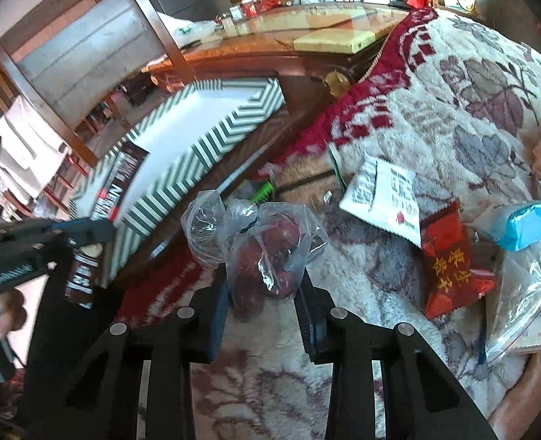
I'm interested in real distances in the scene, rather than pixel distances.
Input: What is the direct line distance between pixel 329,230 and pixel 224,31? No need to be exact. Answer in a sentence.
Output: From pixel 329,230 to pixel 224,31 it is 1.27 m.
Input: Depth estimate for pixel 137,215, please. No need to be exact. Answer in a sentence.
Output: Pixel 137,215 is at a depth of 0.19 m.
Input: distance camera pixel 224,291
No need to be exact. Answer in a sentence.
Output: From where the picture was taken, pixel 224,291 is about 0.10 m away.
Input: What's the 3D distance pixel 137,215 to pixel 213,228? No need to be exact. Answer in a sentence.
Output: From pixel 137,215 to pixel 213,228 it is 0.13 m.
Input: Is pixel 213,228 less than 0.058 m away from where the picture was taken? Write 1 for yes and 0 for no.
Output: 0
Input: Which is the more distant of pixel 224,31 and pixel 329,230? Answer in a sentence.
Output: Measured from the camera, the farther of pixel 224,31 and pixel 329,230 is pixel 224,31.
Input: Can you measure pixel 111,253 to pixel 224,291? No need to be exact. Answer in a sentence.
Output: The vector from pixel 111,253 to pixel 224,291 has a length of 0.16 m.
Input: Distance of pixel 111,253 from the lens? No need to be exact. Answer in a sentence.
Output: From the lens, pixel 111,253 is about 0.18 m away.
